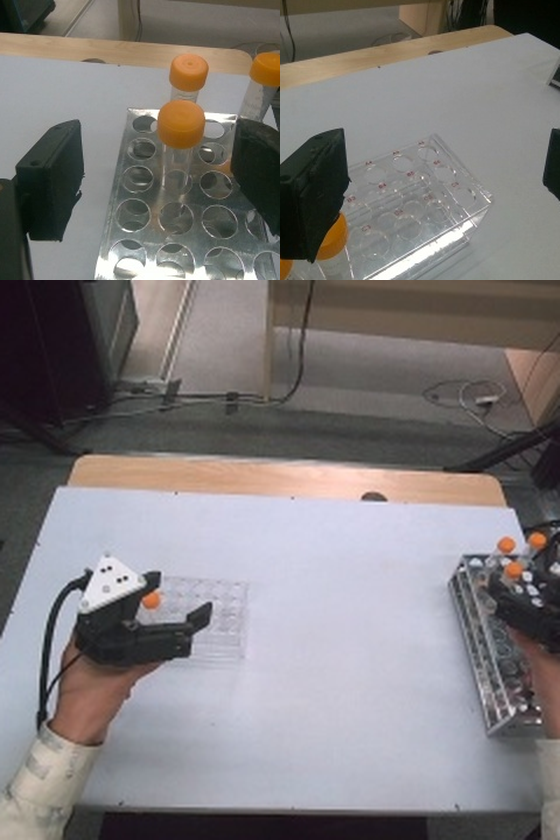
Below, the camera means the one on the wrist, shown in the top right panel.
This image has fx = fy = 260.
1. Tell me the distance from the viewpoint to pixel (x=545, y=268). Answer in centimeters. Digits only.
23.1
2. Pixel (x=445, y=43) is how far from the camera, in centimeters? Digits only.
57.0
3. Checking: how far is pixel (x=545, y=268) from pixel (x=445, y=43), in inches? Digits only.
18.7
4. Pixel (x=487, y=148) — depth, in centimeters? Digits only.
32.9
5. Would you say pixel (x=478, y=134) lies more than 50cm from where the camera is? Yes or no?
no
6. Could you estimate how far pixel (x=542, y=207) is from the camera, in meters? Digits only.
0.276
